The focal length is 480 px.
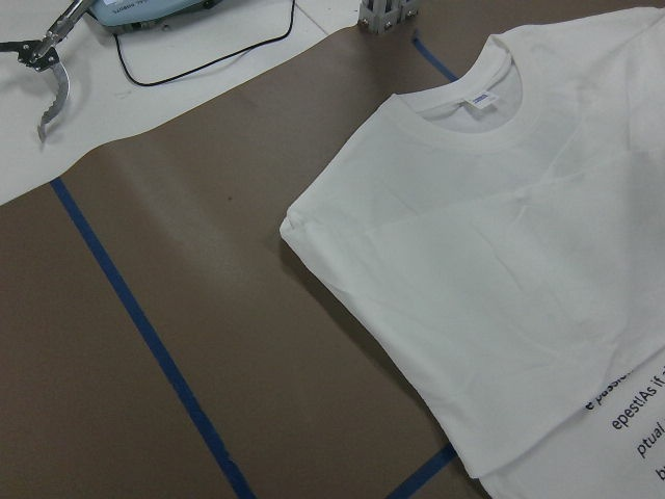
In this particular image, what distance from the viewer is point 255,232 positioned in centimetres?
43.3

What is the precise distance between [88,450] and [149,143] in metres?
0.278

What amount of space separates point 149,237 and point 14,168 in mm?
281

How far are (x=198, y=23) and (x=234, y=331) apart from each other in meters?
0.518

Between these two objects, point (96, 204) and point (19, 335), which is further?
point (96, 204)

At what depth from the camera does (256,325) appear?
394 mm

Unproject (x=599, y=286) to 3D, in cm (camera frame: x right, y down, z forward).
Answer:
(22.8, 2.9, 41.4)

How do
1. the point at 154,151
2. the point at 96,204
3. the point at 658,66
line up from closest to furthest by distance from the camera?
1. the point at 96,204
2. the point at 154,151
3. the point at 658,66

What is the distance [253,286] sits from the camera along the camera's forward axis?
40.9 cm

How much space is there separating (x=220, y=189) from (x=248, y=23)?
377 millimetres

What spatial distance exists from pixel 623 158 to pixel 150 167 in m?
0.465

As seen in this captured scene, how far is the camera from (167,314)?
1.297ft

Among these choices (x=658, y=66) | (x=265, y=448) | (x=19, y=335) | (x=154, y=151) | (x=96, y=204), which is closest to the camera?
(x=265, y=448)

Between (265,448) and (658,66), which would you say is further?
(658,66)

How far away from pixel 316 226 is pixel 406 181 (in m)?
0.100

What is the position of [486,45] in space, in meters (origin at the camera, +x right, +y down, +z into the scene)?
(0.175, -0.236, 0.549)

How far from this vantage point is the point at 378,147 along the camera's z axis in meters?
0.479

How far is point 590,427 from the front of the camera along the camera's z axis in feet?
1.193

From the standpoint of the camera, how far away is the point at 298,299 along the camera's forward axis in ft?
1.331

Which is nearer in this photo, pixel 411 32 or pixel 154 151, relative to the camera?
pixel 154 151

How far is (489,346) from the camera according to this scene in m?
0.389

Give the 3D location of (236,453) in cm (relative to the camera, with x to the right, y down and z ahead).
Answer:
(-7.0, 14.6, 35.0)

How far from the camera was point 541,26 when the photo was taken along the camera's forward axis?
56.7 centimetres
